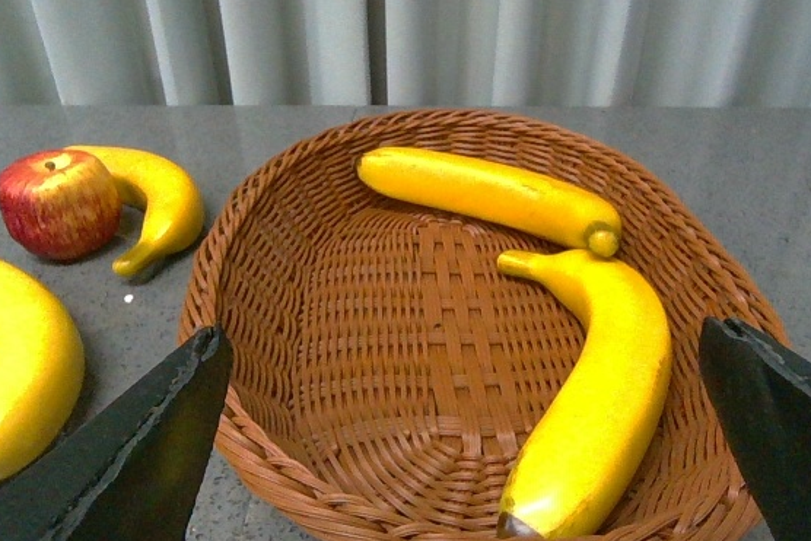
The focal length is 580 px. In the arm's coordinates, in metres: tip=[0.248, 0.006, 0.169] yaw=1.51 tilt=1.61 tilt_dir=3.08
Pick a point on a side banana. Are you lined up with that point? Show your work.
Side banana: pixel (598, 394)
Going straight down, the gripper lands: below the picture
Gap right in the picture ≈ 0.070 m
Gap up in the picture ≈ 0.094 m
Picture right, in the arm's axes = (cos(yaw), sin(yaw)) = (cos(1.51), sin(1.51)) = (0.061, 0.998)
Picture up, in the arm's axes = (-sin(yaw), cos(yaw)) = (-0.998, 0.061)
Move = gap right * picture right + gap up * picture up = 0.070 * (0.061, 0.998) + 0.094 * (-0.998, 0.061) = (-0.090, 0.076) m
Goal = tip + move = (0.248, 0.006) + (-0.090, 0.076) = (0.158, 0.082) m
Length of the move = sqrt((-0.090)^2 + 0.076^2) = 0.118 m
Lined up (within 0.02 m)? 0.118 >= 0.02, so no
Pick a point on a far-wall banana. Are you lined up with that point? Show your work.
Far-wall banana: pixel (486, 196)
Going straight down, the gripper lands: below the picture
Gap right in the picture ≈ 0.045 m
Gap up in the picture ≈ 0.262 m
Picture right, in the arm's axes = (cos(yaw), sin(yaw)) = (cos(1.51), sin(1.51)) = (0.061, 0.998)
Picture up, in the arm's axes = (-sin(yaw), cos(yaw)) = (-0.998, 0.061)
Move = gap right * picture right + gap up * picture up = 0.045 * (0.061, 0.998) + 0.262 * (-0.998, 0.061) = (-0.259, 0.061) m
Goal = tip + move = (0.248, 0.006) + (-0.259, 0.061) = (-0.011, 0.067) m
Length of the move = sqrt((-0.259)^2 + 0.061^2) = 0.266 m
Lined up (within 0.02 m)? 0.266 >= 0.02, so no
